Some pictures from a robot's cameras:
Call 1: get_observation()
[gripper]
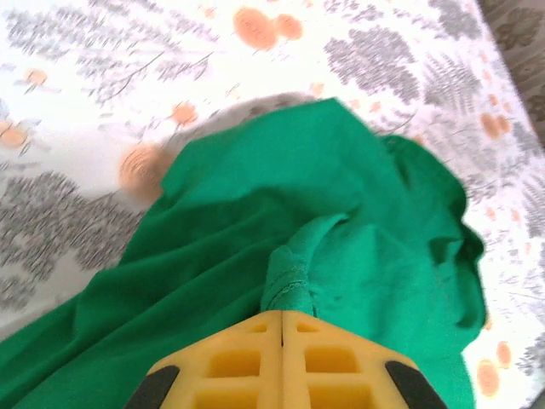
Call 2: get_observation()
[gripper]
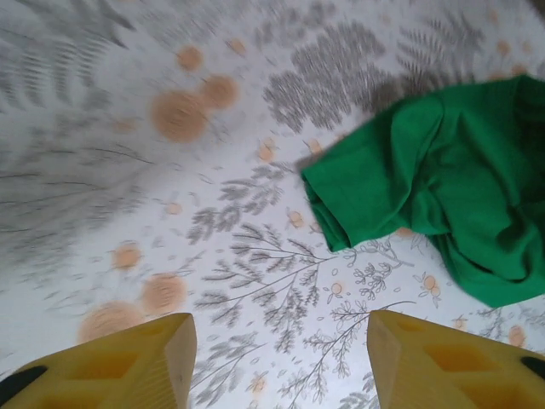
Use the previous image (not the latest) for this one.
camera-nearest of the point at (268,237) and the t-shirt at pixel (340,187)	The point at (268,237).
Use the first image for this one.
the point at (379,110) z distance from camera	354 millimeters.
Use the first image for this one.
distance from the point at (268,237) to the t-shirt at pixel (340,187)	81 millimeters.
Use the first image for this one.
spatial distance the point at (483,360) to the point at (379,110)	274 millimeters.
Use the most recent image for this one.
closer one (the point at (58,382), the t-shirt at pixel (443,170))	The point at (58,382).
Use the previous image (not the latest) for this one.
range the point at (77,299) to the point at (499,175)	493 millimeters.
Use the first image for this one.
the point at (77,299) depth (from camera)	175 millimeters.
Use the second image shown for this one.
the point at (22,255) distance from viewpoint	224 millimeters.
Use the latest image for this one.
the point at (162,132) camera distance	267 millimeters.
